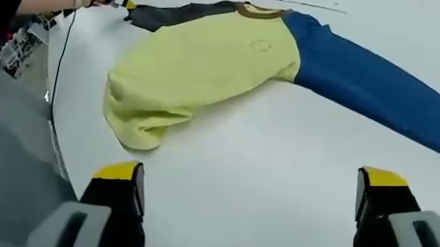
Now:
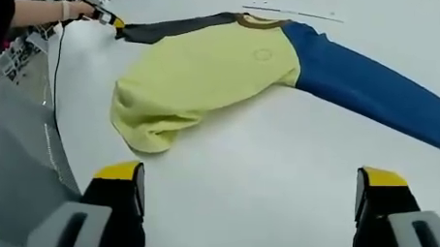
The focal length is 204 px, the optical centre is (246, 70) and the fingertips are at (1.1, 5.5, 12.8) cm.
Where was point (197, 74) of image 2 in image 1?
[192, 65]
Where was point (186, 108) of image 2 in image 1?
[177, 104]
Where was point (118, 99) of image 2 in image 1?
[110, 92]
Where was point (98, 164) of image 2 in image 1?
[97, 164]
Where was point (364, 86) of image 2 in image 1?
[367, 83]
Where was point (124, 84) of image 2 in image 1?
[116, 77]
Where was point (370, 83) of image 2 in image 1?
[373, 80]
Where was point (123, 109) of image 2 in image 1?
[115, 103]
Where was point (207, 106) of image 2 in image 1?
[201, 101]
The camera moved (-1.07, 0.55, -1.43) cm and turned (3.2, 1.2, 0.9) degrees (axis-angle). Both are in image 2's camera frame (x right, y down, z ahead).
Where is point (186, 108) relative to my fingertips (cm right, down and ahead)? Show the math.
Match in image 1: (177, 104)
Lens distortion: small
Corrected for the turn = (177, 104) rotated by (-3.2, -1.2, -0.9) degrees = (172, 117)
Parallax in x = 172 - 186 = -14 px
Pixels from centre = 172 - 246 = -74 px
Depth = (focal length × move right - pixels from centre × move ahead) / parallax = (204 × (-1.07) - (-74) × (-1.43)) / (-14) = (-218.28 - 105.82) / (-14) = -324.1 / (-14) = 23.2 cm
Right of the camera ≈ -7.1 cm
Down from the camera ≈ 4.5 cm
Offset = (right, down, depth) - fingertips = (-7.1, 4.5, 23.2) - (1.1, 5.5, 12.8) = (-8.2, -1.0, 10.4) cm
Between the fingers? no
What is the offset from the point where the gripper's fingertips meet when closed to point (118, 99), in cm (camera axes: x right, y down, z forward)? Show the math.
Match in image 1: (110, 92)
Lens distortion: too large to triangulate
Depth by eye ≈ 27.3 cm
Right of the camera ≈ -20.1 cm
Down from the camera ≈ 4.5 cm
Offset = (right, down, depth) - fingertips = (-20.1, 4.5, 27.3) - (1.1, 5.5, 12.8) = (-21.2, -1.0, 14.5) cm
Between the fingers? no
